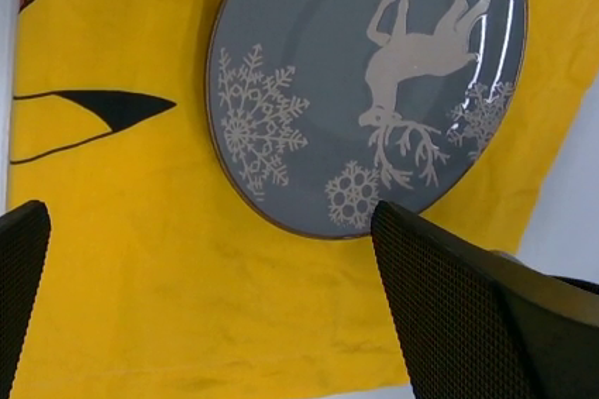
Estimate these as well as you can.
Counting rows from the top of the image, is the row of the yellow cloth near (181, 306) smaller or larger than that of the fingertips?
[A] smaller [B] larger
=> [B]
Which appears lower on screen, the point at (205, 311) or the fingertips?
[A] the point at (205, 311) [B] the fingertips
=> [A]
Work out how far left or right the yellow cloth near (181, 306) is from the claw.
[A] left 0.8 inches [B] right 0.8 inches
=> [A]
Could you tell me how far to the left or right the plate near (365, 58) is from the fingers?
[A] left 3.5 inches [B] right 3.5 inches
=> [B]
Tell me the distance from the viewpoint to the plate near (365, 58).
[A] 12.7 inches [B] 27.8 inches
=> [A]
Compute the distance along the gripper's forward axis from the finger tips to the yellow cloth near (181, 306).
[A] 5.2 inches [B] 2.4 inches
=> [B]
